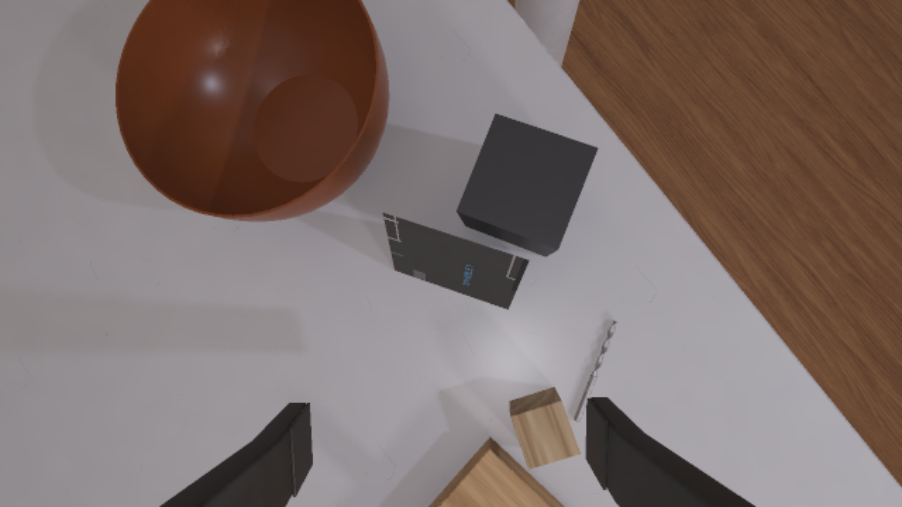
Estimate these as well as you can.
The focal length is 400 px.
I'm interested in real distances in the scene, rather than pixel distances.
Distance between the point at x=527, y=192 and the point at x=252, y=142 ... 20.0 cm
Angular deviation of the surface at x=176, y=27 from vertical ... 7°
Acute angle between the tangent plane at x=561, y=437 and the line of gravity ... 90°
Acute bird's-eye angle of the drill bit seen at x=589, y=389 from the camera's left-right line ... 68°
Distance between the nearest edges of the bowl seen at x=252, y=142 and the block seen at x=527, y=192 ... 5.6 cm
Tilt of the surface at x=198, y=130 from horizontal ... 57°
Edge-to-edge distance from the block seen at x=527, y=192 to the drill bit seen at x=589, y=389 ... 5.5 cm
